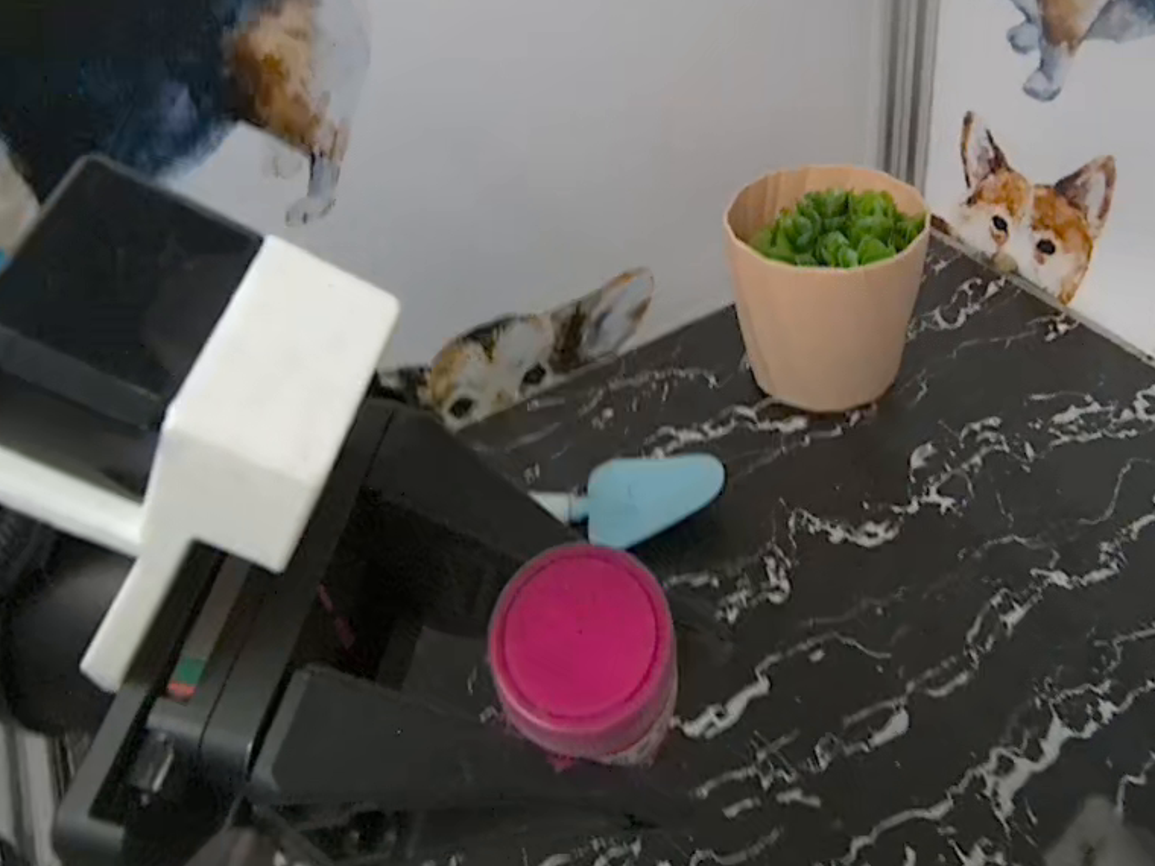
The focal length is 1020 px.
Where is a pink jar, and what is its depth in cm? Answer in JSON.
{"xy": [581, 649], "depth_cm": 17.5}
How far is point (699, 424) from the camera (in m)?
0.70
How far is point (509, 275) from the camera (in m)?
0.74
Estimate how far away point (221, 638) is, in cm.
18.0
